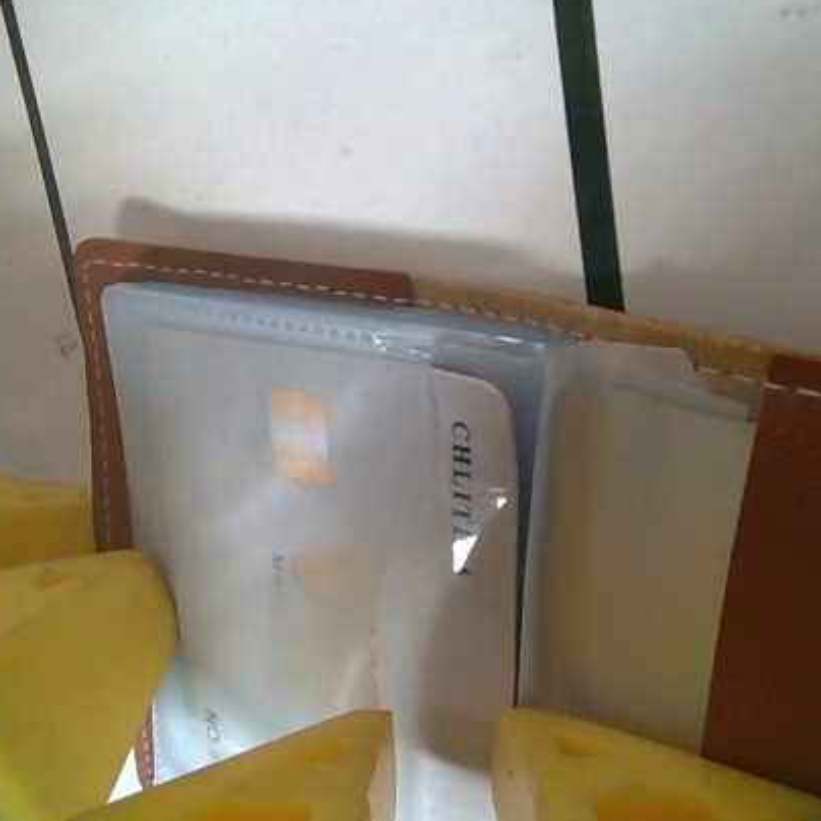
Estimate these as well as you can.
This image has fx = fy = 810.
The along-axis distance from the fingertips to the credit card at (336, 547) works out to 1.4 cm.
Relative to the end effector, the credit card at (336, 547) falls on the left.
